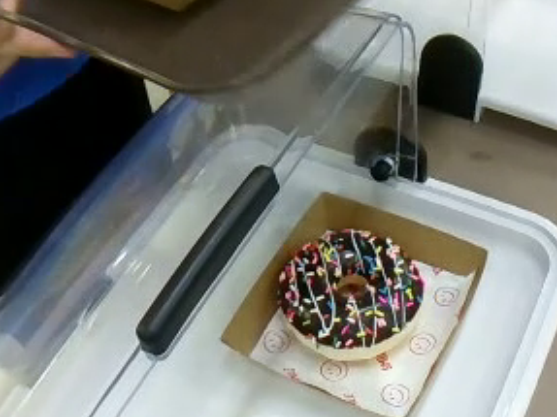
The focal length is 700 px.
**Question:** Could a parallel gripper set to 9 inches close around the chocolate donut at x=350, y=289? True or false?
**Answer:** True.

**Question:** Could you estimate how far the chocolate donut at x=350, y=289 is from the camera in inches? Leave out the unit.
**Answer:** 18

